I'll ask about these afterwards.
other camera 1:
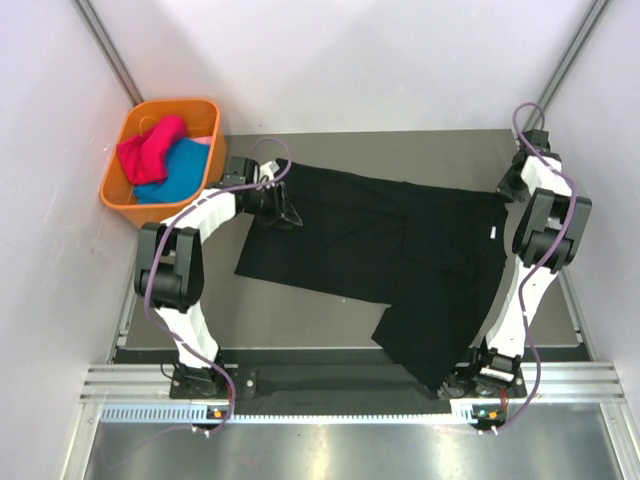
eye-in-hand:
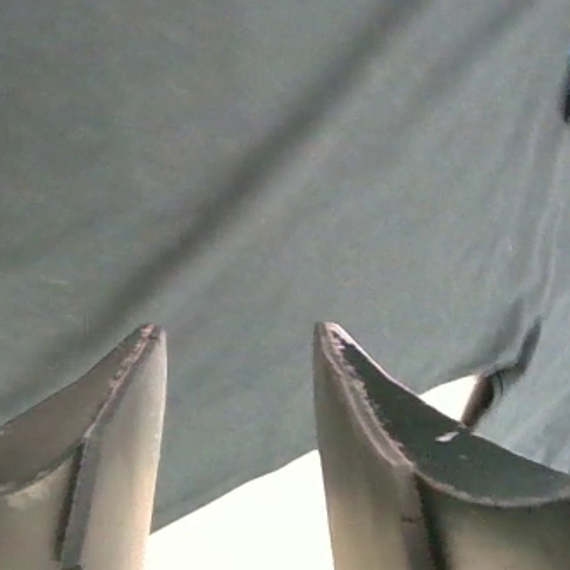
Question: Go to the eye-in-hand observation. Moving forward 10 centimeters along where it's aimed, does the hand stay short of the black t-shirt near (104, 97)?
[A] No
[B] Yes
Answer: A

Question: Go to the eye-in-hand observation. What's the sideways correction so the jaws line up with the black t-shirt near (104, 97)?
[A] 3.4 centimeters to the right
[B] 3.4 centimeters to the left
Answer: B

